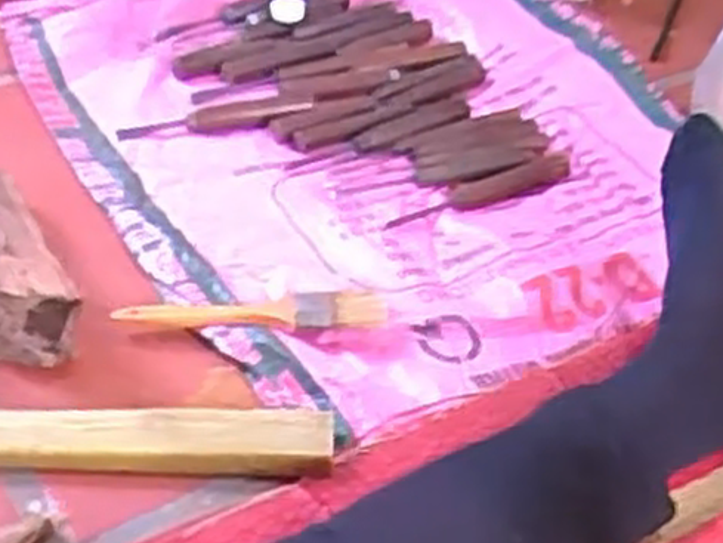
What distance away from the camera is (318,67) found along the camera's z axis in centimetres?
102.5

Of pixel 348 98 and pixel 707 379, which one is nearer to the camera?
pixel 707 379

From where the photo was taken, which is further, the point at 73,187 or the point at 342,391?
the point at 73,187

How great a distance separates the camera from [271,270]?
0.819m

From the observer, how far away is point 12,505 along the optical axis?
0.661 m

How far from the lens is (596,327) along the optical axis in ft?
2.583

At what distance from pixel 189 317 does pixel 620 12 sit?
596 millimetres

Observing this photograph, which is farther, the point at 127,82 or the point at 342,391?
the point at 127,82

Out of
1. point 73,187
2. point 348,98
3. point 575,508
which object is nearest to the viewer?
point 575,508

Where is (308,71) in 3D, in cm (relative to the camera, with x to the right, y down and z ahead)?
(-4.6, -17.4, 101.9)

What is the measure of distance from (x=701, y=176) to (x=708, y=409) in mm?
157

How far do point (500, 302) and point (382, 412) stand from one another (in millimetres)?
131

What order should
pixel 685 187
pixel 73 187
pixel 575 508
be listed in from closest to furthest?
pixel 575 508 < pixel 685 187 < pixel 73 187

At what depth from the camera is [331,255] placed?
83.8cm

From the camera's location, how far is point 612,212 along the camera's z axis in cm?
88.0

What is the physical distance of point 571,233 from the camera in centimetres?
86.4

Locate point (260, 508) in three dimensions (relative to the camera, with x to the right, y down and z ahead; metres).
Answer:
(-0.058, 0.137, 0.667)

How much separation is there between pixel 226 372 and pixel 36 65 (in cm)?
40.0

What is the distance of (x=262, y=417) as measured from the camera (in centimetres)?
69.1

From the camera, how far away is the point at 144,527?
0.651 meters

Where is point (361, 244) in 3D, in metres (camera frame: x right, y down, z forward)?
(0.000, -0.019, 0.847)

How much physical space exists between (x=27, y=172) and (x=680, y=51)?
606mm

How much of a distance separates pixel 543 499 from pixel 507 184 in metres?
0.394
